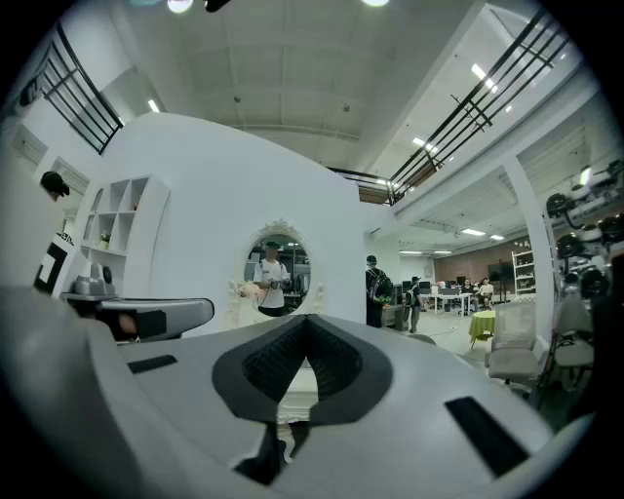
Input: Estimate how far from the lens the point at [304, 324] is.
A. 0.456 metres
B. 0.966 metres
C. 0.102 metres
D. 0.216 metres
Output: C
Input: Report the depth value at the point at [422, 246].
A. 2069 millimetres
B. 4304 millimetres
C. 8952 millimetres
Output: B
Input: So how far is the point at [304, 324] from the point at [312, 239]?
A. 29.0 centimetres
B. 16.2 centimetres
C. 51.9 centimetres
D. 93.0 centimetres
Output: D
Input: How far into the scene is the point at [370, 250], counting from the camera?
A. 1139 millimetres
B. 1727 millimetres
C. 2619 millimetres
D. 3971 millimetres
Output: D
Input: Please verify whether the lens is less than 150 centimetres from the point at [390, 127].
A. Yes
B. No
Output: B
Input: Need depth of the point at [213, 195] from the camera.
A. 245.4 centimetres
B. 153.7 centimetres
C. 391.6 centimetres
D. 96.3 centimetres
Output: D
